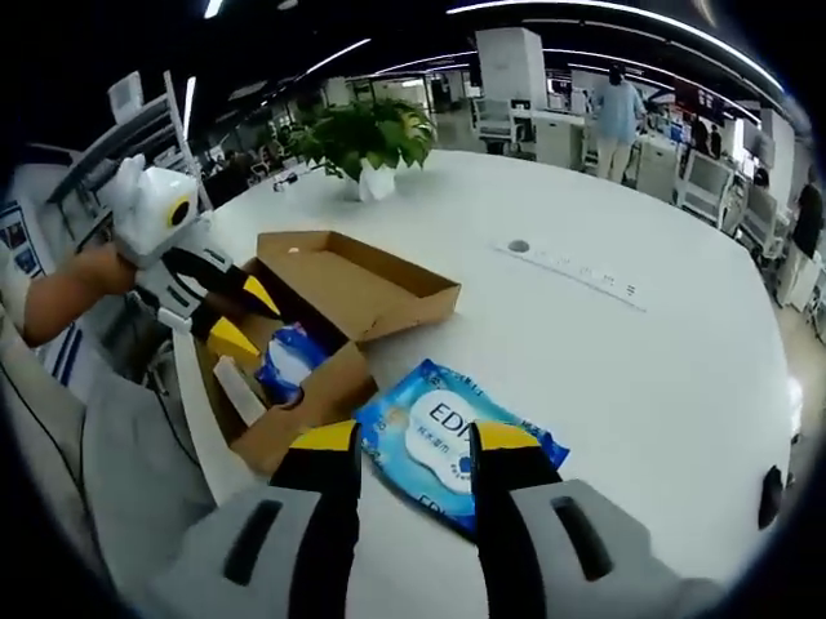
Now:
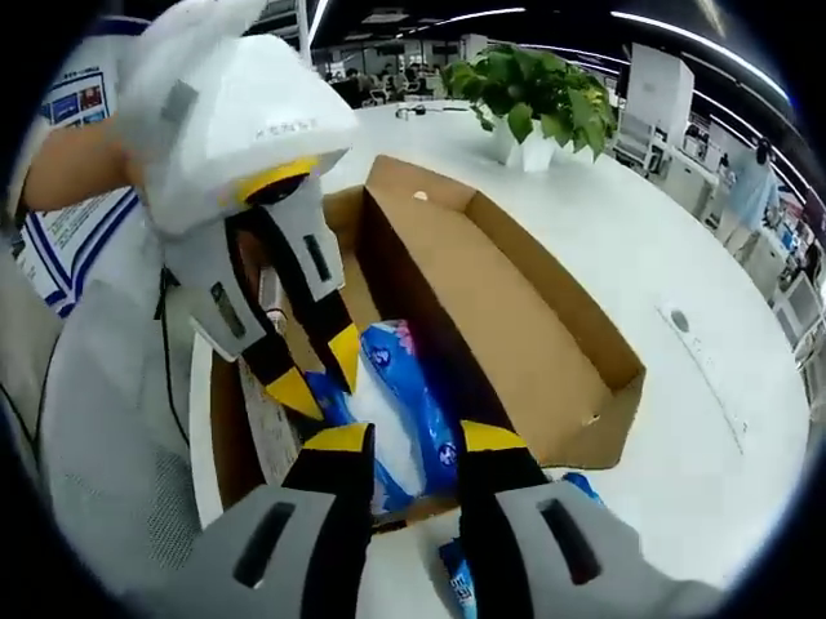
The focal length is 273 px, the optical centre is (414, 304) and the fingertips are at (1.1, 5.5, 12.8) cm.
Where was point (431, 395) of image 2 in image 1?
[318, 349]
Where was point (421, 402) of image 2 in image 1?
[314, 354]
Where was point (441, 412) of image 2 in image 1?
[324, 354]
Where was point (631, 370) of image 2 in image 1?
[443, 286]
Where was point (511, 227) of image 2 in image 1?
[358, 246]
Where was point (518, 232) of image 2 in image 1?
[362, 247]
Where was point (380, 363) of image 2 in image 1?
[287, 341]
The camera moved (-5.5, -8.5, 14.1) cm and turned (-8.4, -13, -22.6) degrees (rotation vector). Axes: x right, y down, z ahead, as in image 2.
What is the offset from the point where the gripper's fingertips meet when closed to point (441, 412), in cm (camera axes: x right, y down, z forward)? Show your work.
In image 1: (324, 354)
Lens distortion: small
Corrected for the turn = (324, 354) rotated by (8.4, 13, 22.6) degrees = (384, 288)
Parallax in y = 288 - 412 = -124 px
Pixels from centre = 288 - 304 = -16 px
Depth = (focal length × move down - pixels from centre × move ahead) / parallax = (273 × (-8.5) - (-16) × 14.1) / (-124) = (-2320.5 - (-225.6)) / (-124) = -2094.9 / (-124) = 16.9 cm
Right of the camera ≈ 1.8 cm
Down from the camera ≈ 7.1 cm
Offset = (right, down, depth) - fingertips = (1.8, 7.1, 16.9) - (1.1, 5.5, 12.8) = (0.7, 1.6, 4.1) cm
Would the fingertips close on that exact spot? no
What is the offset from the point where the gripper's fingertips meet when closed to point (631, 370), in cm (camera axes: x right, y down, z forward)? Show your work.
In image 1: (443, 286)
Lens distortion: too large to triangulate
Depth ≈ 17.2 cm
Right of the camera ≈ 18.5 cm
Down from the camera ≈ 5.6 cm
Offset = (right, down, depth) - fingertips = (18.5, 5.6, 17.2) - (1.1, 5.5, 12.8) = (17.4, 0.1, 4.4) cm
Would the fingertips close on that exact spot? no
